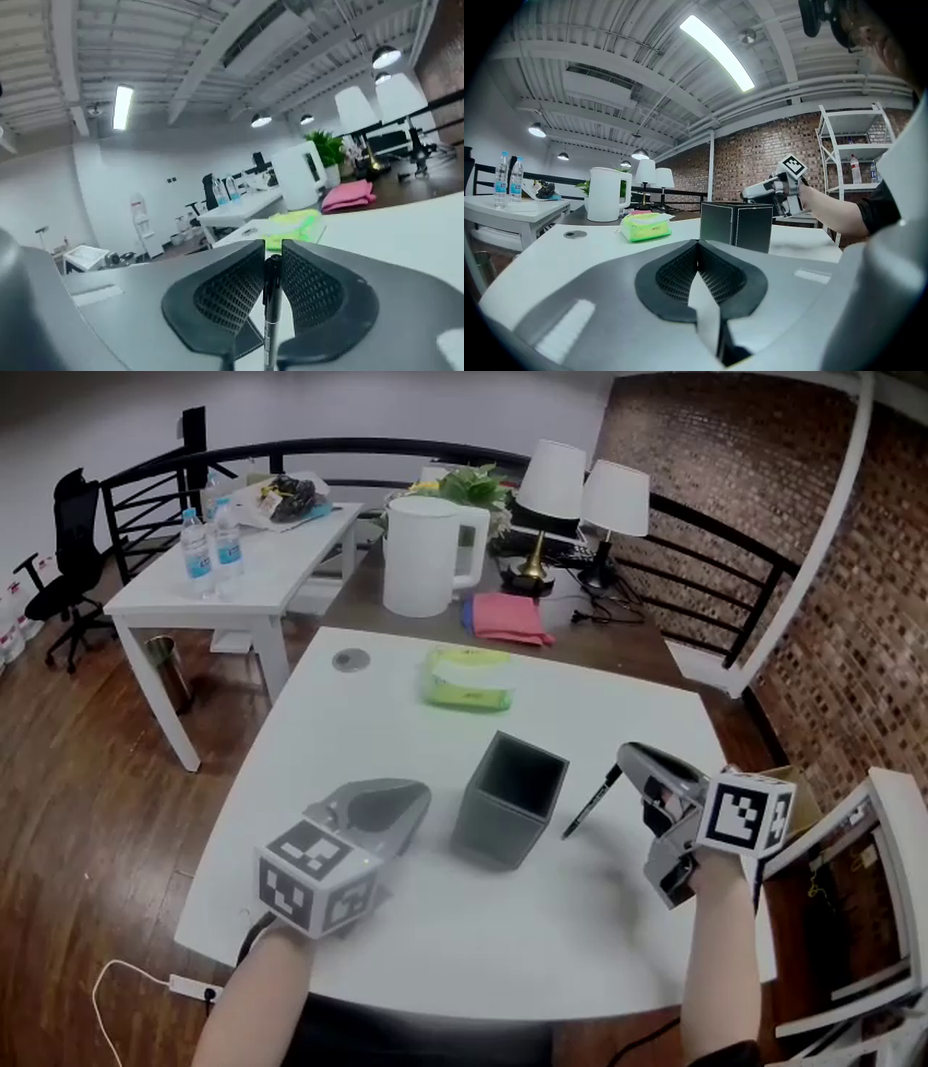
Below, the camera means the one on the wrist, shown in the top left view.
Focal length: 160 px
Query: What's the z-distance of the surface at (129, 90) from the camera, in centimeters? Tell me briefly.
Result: The range from the camera to the surface at (129, 90) is 193.9cm.
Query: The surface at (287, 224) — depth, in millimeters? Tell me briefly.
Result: Looking through the camera, the surface at (287, 224) is about 363mm away.
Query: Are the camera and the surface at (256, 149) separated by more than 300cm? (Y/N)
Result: Y.
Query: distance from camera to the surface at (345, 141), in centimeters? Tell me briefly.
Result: The surface at (345, 141) lies at roughly 67.9cm from the camera.
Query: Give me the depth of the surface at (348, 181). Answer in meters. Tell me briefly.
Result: The range from the camera to the surface at (348, 181) is 0.592m.
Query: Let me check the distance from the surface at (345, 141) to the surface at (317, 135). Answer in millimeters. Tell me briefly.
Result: The surface at (345, 141) and the surface at (317, 135) sit about 201mm from each other.
